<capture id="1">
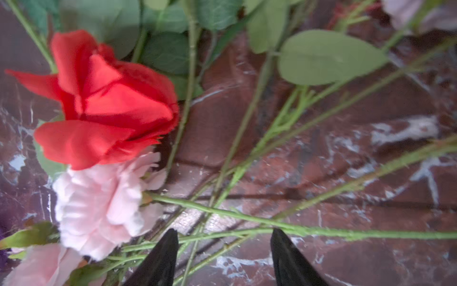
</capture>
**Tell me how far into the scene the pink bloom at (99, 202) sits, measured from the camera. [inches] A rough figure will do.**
4 in

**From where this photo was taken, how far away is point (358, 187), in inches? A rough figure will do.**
6 in

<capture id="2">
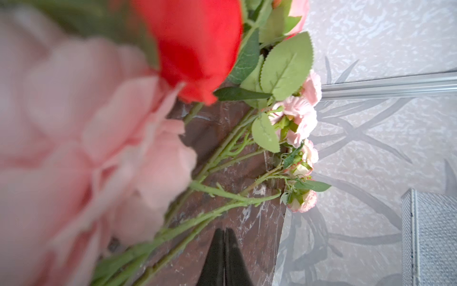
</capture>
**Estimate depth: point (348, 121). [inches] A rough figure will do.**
18 in

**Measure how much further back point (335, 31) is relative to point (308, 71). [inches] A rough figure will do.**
8 in

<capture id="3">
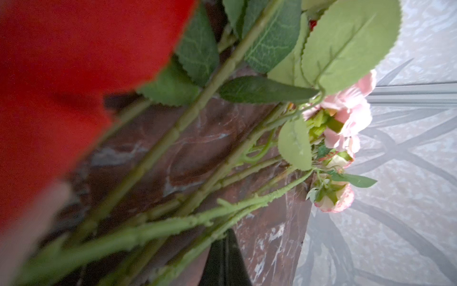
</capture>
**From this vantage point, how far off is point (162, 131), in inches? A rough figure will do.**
3 in

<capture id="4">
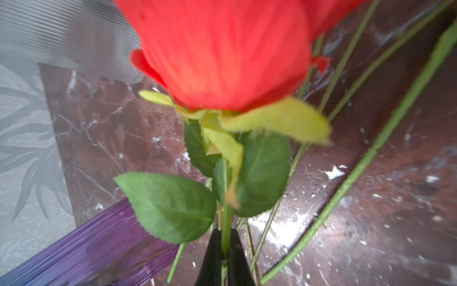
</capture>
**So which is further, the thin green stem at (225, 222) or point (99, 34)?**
Point (99, 34)

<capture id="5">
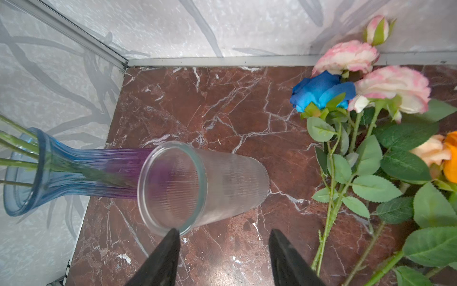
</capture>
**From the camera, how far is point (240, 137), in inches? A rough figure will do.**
13 in

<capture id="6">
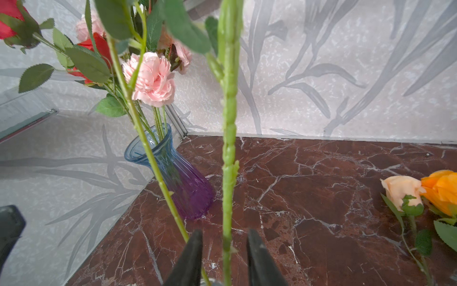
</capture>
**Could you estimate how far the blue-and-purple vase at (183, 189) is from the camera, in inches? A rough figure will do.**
14 in

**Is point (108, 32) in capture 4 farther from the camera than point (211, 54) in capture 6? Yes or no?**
Yes

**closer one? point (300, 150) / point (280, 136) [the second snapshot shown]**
Point (280, 136)

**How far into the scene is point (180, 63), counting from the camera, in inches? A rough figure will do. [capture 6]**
11 in

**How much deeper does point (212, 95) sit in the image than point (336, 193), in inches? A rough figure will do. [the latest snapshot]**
10 in

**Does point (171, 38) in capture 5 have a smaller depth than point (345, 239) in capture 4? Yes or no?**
No

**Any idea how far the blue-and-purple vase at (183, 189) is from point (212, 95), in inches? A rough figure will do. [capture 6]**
13 in

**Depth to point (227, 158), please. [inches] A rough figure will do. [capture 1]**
6 in

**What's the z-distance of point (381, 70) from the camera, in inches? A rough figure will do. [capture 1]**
5 in

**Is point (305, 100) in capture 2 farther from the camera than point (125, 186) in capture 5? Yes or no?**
No

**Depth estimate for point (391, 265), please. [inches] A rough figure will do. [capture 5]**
8 in

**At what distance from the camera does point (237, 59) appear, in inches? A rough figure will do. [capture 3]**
3 in

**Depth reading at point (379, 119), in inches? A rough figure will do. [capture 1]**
5 in

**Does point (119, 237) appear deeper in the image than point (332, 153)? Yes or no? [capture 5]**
Yes

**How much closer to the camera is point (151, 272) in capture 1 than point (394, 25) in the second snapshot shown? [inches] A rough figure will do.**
10 in

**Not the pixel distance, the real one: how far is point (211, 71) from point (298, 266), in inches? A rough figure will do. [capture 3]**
18 in

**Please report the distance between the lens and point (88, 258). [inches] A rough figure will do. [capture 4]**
7 in

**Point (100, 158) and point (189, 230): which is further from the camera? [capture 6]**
Point (100, 158)

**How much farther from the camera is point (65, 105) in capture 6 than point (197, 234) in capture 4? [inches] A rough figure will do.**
15 in

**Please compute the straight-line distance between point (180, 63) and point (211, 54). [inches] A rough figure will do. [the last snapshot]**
10 in

